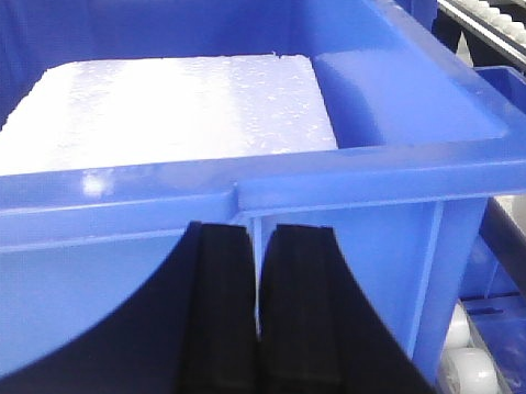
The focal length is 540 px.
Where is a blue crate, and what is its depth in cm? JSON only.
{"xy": [125, 234], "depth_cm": 16.9}
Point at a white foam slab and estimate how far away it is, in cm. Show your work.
Location: (163, 113)
Edges: (6, 121), (322, 96)
Apparent span = sqrt((322 - 6)**2 + (121 - 96)**2) = 317 px
Actual span ~ 24.9 cm
Distance from the camera = focal length * actual span / apparent span = 540 * 24.9 / 317 = 42.4 cm
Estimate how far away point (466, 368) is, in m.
0.307
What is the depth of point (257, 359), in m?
0.081
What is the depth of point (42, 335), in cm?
21.6
